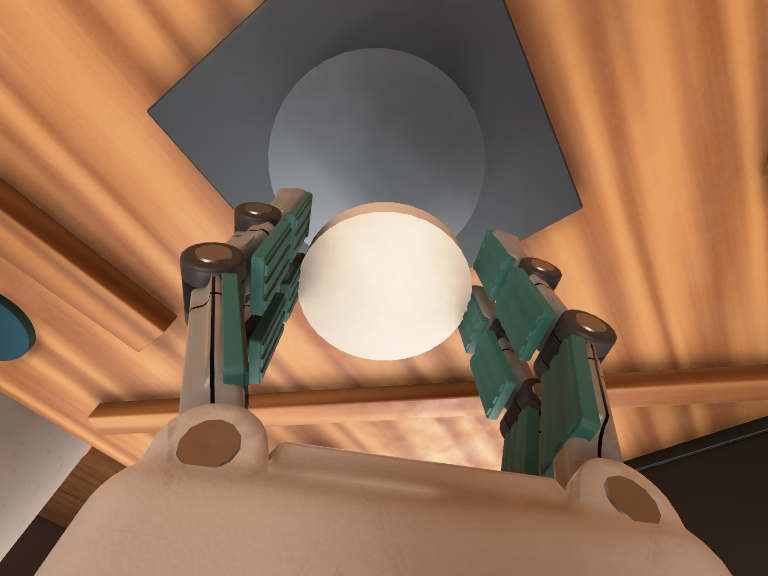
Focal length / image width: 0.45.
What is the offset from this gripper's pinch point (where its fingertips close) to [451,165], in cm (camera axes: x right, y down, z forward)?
(3.8, -6.9, 6.7)

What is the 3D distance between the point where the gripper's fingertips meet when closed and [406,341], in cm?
3.8

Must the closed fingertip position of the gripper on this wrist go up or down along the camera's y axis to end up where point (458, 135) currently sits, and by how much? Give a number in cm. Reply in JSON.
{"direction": "up", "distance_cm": 8.3}

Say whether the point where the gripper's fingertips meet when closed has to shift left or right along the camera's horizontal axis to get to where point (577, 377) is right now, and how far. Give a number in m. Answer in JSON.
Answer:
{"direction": "right", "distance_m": 0.040}

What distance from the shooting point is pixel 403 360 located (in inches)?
14.56

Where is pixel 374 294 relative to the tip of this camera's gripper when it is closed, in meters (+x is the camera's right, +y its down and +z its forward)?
(-0.007, 0.007, 0.010)

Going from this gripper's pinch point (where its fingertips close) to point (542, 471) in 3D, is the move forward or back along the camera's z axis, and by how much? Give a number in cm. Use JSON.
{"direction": "back", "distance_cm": 7.1}

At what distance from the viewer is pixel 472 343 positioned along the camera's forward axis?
0.152 m

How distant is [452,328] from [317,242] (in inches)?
2.87

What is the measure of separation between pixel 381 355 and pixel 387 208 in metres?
0.073

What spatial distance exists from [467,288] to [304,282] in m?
0.070

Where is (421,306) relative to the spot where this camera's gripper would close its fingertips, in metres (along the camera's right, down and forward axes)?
(0.014, 0.012, 0.013)

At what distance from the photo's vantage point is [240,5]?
0.222 metres

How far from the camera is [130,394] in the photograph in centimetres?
39.8

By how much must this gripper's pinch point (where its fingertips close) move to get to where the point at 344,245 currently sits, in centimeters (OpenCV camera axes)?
(-1.9, -1.3, -0.2)

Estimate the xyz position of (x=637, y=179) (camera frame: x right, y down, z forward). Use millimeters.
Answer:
(192, -82, 274)

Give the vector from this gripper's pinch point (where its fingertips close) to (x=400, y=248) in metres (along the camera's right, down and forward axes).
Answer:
(0.004, -0.012, -0.001)

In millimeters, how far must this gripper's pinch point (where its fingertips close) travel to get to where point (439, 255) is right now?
22

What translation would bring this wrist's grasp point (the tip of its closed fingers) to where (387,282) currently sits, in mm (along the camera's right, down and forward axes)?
(-1, 1, 7)

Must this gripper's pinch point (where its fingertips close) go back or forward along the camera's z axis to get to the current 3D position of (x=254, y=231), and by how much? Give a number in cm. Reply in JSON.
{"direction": "back", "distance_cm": 4.1}
